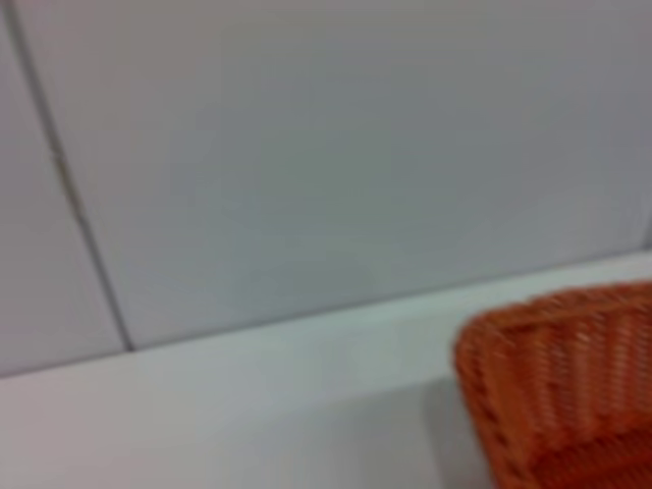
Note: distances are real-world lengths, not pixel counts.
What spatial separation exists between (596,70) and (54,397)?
412 millimetres

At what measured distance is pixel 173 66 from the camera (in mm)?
333

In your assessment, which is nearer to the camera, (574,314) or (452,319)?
(574,314)

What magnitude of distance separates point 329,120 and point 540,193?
167mm

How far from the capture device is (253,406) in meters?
0.401

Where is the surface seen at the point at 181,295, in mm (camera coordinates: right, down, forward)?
(-95, 34, 428)

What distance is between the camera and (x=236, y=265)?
0.421 meters

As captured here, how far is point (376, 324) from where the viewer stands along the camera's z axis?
1.474ft

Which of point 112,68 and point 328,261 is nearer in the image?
point 112,68

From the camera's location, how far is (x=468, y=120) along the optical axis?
15.30 inches

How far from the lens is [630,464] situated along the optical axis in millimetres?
344

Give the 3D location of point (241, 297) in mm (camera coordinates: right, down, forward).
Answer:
(-55, 36, 439)

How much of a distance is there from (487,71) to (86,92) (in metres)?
0.228

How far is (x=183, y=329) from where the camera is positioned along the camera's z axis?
0.447 m

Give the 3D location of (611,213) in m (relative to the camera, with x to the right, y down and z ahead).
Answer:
(0.215, -0.025, 0.461)

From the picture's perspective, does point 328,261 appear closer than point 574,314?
No

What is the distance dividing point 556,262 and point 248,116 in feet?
0.882

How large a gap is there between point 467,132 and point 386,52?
0.259 feet

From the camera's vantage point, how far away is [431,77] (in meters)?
0.367

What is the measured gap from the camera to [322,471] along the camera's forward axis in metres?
0.359

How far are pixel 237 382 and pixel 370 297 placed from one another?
0.116m
